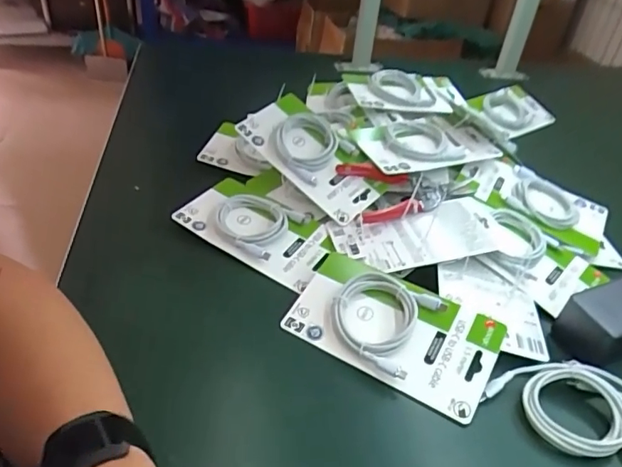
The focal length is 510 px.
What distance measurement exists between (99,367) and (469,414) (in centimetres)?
28.1

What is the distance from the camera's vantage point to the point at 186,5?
103.70 inches

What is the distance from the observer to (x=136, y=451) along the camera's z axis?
0.837 ft

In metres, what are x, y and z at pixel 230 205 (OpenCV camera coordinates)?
(-0.091, -0.032, 0.579)

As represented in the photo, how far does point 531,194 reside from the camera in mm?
624

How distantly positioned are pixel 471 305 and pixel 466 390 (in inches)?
3.51

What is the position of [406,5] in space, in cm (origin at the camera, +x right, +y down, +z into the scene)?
(45.0, -107.3, 240.6)

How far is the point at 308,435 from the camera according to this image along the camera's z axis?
0.429 m

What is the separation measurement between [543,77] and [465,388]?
36.50 inches

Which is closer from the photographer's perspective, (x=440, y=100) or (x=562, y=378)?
(x=562, y=378)

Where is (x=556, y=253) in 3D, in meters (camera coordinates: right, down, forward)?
(0.268, 0.022, 0.558)

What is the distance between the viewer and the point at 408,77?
78.0 centimetres

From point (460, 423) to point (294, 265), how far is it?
21.9 centimetres

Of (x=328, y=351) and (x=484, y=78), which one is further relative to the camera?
(x=484, y=78)

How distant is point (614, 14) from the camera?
2.068 meters

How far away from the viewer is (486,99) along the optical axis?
88.2 centimetres

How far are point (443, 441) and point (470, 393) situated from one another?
47 millimetres

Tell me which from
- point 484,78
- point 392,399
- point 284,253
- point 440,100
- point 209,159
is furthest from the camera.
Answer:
point 484,78

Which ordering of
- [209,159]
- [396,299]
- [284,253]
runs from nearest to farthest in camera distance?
[396,299] < [284,253] < [209,159]

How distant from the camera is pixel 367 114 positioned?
0.715 meters

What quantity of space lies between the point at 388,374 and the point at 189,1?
106.21 inches

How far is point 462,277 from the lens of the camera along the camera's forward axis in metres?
0.524

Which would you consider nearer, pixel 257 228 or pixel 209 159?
pixel 257 228
